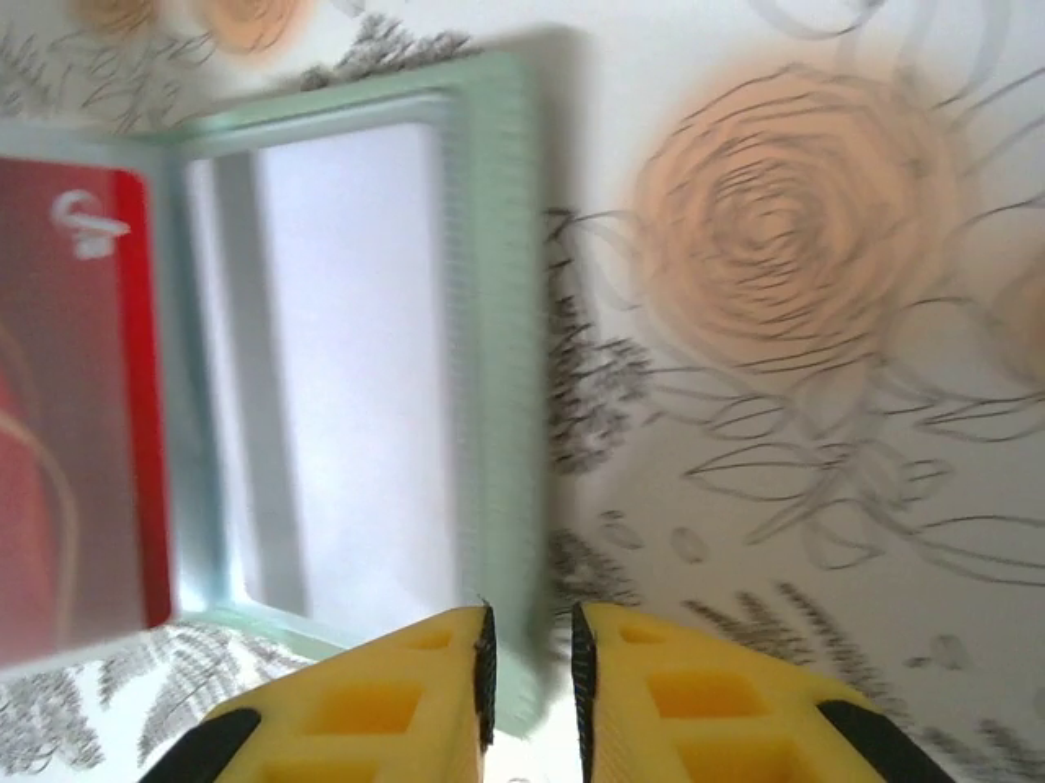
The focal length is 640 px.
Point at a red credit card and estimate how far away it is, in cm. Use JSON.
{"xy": [66, 408], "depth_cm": 10.3}
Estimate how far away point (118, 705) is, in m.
0.164
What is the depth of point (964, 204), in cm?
7.5
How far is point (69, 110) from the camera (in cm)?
14.4
